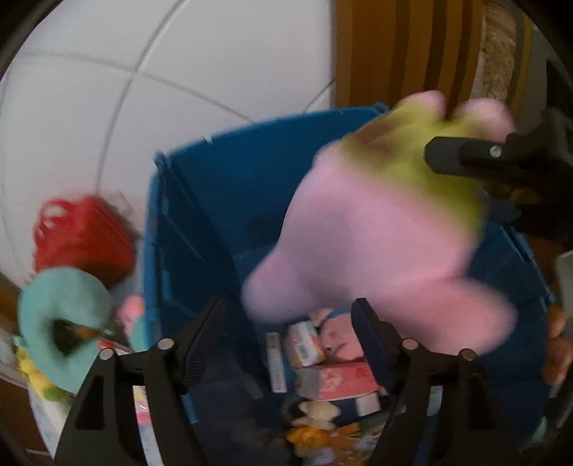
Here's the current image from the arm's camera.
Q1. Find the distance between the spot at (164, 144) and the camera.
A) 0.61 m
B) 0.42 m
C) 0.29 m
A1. B

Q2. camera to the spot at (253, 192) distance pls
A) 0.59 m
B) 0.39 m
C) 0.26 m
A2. B

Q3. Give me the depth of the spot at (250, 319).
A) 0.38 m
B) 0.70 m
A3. A

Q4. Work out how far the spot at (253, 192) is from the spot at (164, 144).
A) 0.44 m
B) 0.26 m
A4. B

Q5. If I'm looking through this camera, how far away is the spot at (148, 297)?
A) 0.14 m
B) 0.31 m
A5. A

